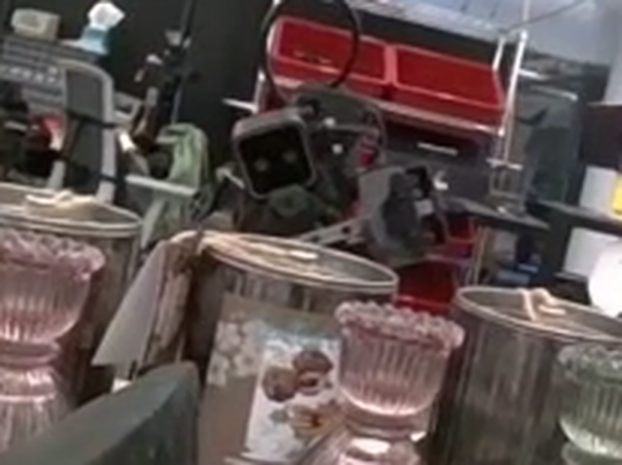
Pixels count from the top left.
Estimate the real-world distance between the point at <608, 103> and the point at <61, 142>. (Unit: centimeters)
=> About 278.5 centimeters.
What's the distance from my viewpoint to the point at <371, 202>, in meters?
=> About 0.580 meters.
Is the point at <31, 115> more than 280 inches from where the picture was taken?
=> No.
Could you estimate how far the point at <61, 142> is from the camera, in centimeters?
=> About 365.1 centimeters.
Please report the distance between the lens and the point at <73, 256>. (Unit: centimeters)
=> About 30.5 centimeters.
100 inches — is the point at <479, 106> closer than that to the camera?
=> No.
